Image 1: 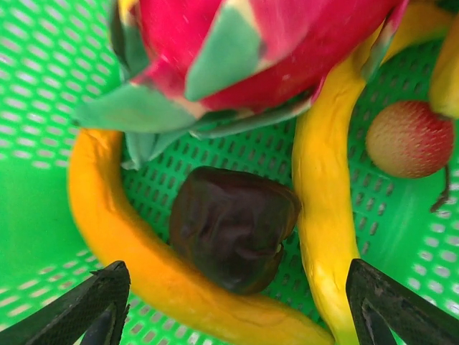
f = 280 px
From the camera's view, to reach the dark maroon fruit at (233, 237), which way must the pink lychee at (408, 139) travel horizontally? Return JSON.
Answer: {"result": "left"}
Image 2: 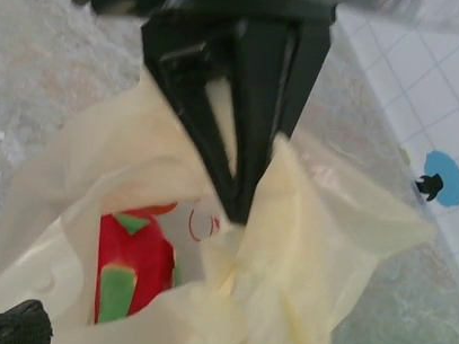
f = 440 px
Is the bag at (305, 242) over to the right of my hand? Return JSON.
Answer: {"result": true}
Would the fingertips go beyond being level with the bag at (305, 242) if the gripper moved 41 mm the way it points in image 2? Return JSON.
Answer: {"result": false}
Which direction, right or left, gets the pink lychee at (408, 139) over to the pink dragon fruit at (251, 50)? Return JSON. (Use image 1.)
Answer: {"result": "left"}
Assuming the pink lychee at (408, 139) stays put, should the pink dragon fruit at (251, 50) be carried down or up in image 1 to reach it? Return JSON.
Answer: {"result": "down"}
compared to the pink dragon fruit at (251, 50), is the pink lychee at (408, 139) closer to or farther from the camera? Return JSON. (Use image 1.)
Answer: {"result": "farther"}
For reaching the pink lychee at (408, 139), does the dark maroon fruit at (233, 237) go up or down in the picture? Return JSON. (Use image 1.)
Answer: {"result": "up"}
